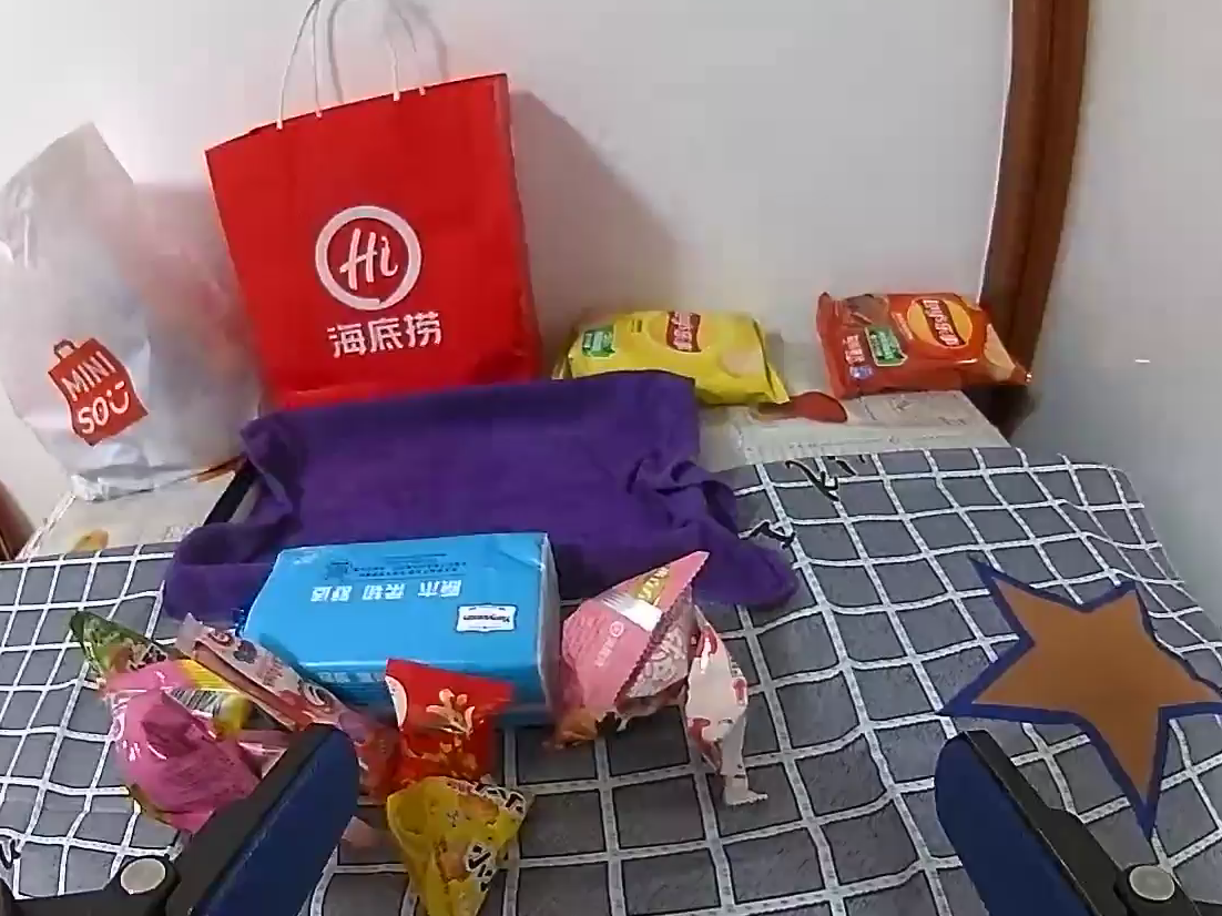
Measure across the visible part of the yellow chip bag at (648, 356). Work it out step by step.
Physical size ≈ 16.8 cm
Endpoints: (566, 354), (769, 360)
Apparent size = √((769 - 566)² + (360 - 354)²) = 203 px
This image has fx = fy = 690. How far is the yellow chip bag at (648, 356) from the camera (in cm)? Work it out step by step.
Depth = focal length · physical size / apparent size = 690 · 16.8 / 203 = 57.1 cm
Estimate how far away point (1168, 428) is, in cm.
43.1
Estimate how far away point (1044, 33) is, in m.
0.407
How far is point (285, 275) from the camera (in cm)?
44.8
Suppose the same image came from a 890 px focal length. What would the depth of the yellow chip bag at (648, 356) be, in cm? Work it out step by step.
Depth = focal length · physical size / apparent size = 890 · 16.8 / 203 = 73.7 cm
